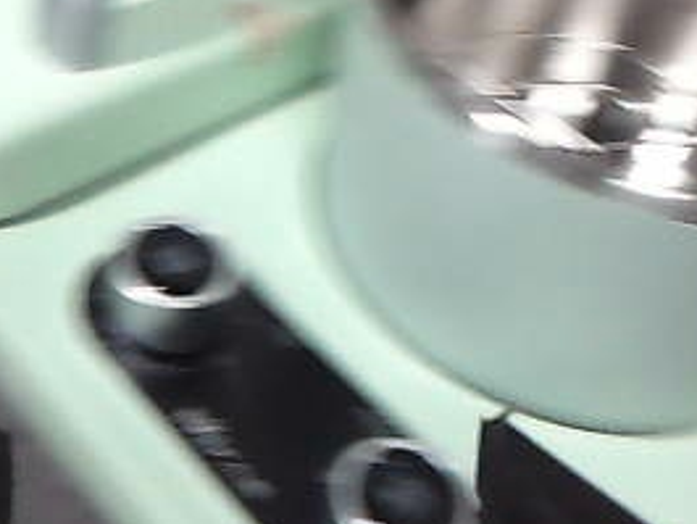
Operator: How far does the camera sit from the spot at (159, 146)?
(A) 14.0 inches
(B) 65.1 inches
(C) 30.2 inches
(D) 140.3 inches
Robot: A
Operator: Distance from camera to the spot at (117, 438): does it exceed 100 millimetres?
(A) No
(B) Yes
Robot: B
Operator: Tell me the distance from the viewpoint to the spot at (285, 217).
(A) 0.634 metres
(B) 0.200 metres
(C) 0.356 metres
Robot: C
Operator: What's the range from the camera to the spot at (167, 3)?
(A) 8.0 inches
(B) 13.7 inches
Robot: B
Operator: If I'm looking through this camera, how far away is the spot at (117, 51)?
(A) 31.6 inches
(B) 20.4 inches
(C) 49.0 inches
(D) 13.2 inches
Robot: D
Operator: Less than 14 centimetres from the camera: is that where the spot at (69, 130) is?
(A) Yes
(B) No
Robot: B
